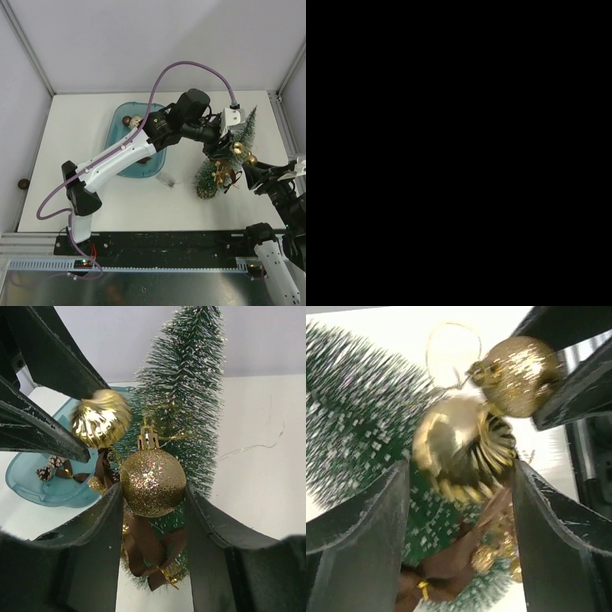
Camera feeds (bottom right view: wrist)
[request] I want to know the distance between the gripper fingertips and the ribbed gold ball near [460, 442]. Report lengths in centimeters. Roughly is fine. Answer in JSON.
[reply] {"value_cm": 2}
